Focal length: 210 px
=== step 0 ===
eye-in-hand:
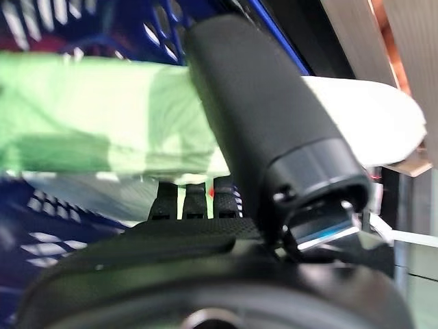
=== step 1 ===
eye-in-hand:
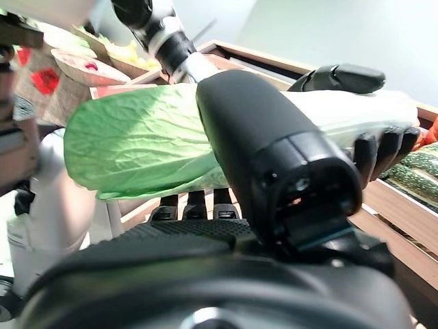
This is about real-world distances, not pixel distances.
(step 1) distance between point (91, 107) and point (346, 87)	215 millimetres
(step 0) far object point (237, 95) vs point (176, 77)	point (176, 77)
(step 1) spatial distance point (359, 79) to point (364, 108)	37 millimetres
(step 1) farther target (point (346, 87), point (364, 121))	point (346, 87)
